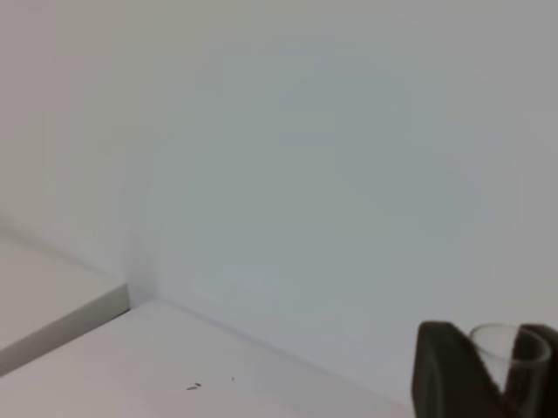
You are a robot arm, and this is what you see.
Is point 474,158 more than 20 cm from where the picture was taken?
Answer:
Yes
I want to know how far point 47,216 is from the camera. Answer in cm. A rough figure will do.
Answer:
61
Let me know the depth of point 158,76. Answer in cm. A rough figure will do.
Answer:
44
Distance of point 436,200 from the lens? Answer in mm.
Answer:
351
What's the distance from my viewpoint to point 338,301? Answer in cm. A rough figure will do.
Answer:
42
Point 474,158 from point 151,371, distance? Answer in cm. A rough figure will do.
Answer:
30
